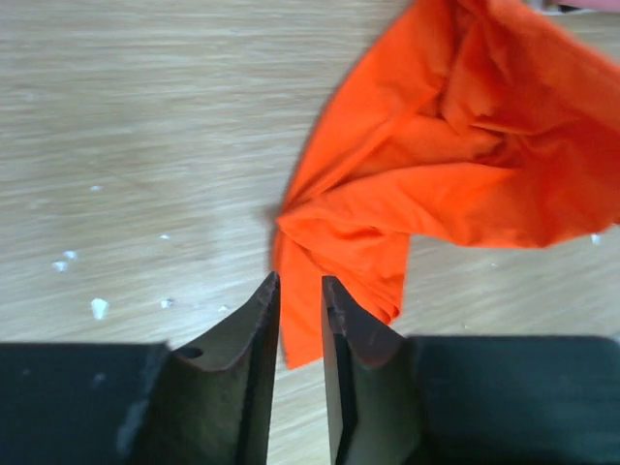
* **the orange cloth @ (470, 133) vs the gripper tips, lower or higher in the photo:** higher
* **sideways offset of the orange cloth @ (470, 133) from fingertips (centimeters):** right 16.8
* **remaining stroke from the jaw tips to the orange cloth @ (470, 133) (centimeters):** 24.3
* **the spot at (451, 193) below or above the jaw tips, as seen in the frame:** above
